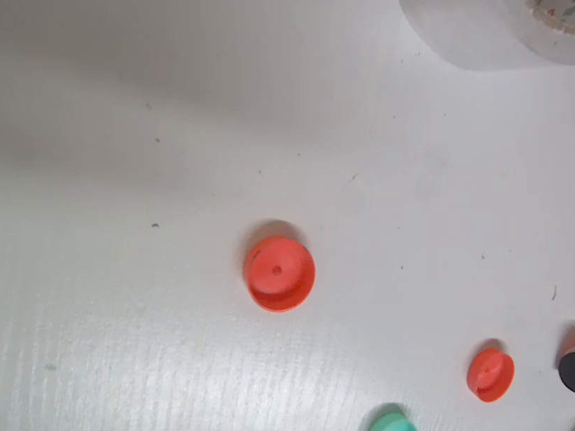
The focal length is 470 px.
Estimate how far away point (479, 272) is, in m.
0.230
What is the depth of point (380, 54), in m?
0.177
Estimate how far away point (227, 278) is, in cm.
17.2
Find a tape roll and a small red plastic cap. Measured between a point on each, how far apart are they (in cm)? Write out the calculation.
Tape roll: pixel (496, 19), depth ≈ 14.8 cm
Small red plastic cap: pixel (280, 265), depth ≈ 17.8 cm
Offset across the image ≈ 10.2 cm
Depth offset = 17.8 − 14.8 = 3.0 cm
Total distance = √(offset across the image² + depth offset²) = √(10.2² + 3.0²) = 10.6 cm
